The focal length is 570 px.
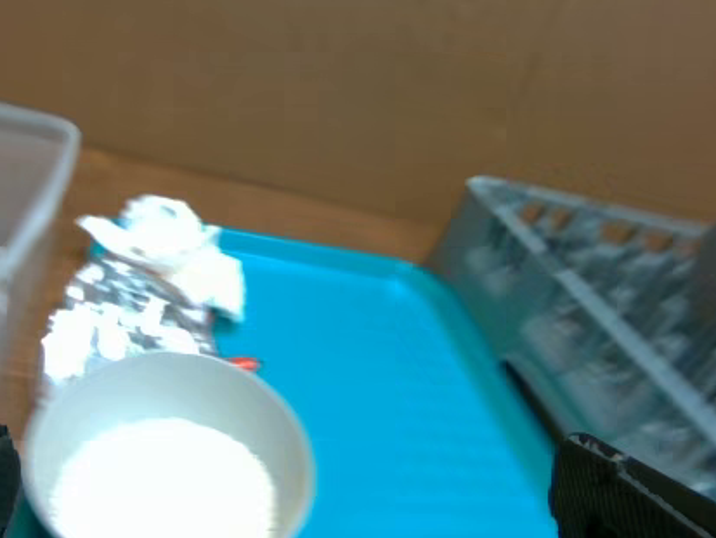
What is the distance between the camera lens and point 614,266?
0.634 m

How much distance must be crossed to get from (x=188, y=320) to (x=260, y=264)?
0.551 ft

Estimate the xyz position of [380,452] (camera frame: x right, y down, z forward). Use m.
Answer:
(0.012, 0.109, 0.344)

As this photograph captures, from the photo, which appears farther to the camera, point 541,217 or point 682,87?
point 682,87

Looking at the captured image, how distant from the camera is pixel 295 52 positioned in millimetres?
555

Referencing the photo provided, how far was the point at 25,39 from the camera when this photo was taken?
49.5 cm

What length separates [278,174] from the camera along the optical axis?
2.034 feet

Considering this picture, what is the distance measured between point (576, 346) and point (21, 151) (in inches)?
15.22

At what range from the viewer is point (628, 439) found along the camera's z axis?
0.345m

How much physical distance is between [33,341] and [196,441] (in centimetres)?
12.5

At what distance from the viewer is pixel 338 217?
2.036ft

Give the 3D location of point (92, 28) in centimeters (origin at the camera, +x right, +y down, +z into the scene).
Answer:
(-25.3, -23.0, 50.3)

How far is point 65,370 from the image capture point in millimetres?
274

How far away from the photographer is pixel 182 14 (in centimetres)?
51.4

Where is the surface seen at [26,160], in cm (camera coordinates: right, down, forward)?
(-21.8, -7.1, 34.4)

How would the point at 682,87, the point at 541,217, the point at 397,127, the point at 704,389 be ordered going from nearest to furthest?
the point at 704,389 → the point at 541,217 → the point at 397,127 → the point at 682,87

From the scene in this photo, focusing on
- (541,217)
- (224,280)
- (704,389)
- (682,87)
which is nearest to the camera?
(224,280)

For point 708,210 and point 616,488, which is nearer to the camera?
point 616,488

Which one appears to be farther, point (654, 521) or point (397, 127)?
point (397, 127)

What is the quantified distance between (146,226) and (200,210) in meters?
0.155

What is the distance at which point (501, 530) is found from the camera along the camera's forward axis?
0.328 metres

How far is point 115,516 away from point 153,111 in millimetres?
432

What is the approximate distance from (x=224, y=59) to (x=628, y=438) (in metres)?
0.463
